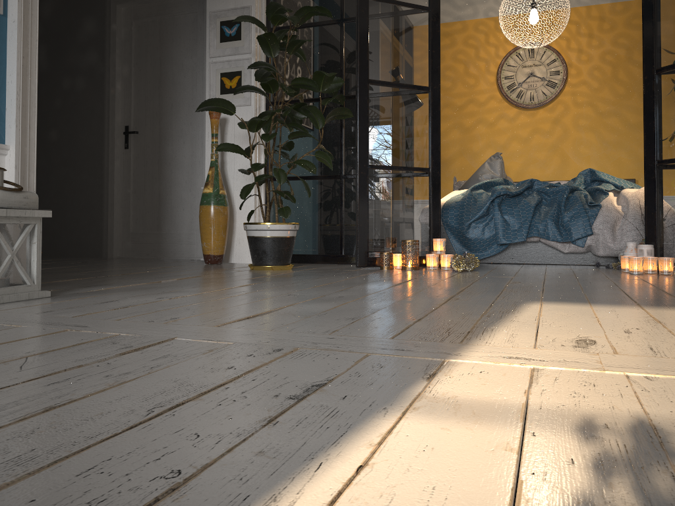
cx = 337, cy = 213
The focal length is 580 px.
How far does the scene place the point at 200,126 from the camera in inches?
194

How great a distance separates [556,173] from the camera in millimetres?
6243

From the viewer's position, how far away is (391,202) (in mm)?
3837

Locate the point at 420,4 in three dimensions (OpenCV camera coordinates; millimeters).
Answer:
(563, -1422, 3969)

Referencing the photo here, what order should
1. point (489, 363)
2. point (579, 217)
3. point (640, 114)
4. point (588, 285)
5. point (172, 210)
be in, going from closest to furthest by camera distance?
point (489, 363) < point (588, 285) < point (579, 217) < point (172, 210) < point (640, 114)

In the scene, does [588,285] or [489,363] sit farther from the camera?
[588,285]

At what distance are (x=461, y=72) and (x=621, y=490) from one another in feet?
21.1

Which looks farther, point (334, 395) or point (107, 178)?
point (107, 178)

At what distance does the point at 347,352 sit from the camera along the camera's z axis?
3.96 feet

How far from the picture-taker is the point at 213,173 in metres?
4.17

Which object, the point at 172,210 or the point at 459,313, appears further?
the point at 172,210

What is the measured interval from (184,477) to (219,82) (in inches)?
162

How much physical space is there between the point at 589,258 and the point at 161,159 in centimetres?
354

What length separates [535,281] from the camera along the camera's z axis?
9.35ft

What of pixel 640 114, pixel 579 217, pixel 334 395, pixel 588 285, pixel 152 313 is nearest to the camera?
pixel 334 395

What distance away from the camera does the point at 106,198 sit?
513cm

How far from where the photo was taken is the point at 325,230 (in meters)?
4.29

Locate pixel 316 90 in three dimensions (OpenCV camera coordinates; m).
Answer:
(-0.14, -0.81, 3.87)

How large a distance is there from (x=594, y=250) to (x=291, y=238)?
209 centimetres

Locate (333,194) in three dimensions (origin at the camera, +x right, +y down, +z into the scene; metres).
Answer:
(-0.03, -0.14, 4.27)

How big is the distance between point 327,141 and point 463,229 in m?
1.19

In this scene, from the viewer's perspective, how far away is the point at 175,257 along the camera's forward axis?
493cm

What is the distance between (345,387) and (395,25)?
131 inches
